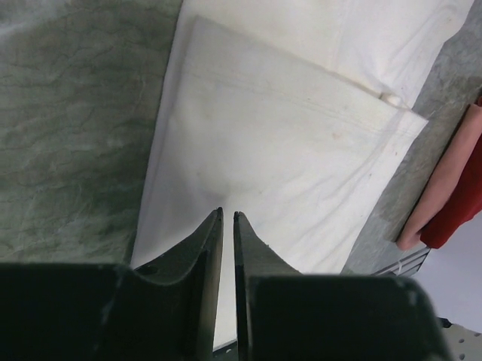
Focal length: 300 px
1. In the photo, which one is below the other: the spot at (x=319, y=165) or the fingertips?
The fingertips
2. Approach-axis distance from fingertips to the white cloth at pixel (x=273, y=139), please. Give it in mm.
Approx. 53 millimeters
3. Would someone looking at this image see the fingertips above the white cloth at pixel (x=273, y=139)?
No
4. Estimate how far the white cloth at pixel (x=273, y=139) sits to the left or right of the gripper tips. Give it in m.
Right: 0.026 meters
